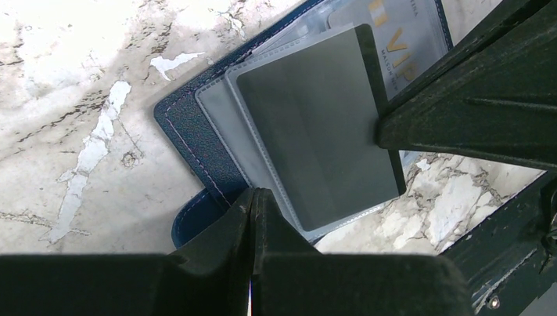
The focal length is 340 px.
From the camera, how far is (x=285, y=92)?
0.135 meters

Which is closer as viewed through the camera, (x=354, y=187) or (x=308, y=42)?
(x=308, y=42)

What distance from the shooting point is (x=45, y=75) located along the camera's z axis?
11.1cm

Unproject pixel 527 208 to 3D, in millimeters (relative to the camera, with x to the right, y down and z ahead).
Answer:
(215, 44, 295)

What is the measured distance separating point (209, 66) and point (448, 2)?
15.1 centimetres

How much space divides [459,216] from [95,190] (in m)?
0.234

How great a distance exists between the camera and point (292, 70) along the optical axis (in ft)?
0.435

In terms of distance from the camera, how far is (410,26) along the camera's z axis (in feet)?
0.559

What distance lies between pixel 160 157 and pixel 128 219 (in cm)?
2.8

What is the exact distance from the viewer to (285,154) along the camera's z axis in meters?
0.147

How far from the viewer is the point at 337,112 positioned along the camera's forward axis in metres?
0.143

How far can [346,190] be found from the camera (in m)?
0.160

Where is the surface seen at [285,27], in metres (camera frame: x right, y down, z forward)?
(0.003, -0.057, 0.148)

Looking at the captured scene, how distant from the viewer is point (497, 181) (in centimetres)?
26.2

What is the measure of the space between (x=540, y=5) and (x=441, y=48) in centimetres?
6.8

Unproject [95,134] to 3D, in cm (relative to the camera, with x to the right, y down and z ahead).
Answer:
(-6.7, -0.9, 12.1)

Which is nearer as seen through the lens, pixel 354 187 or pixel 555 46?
pixel 555 46

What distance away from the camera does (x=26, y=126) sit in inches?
4.36

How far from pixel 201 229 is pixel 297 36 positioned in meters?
0.094

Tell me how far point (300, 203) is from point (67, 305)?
133mm
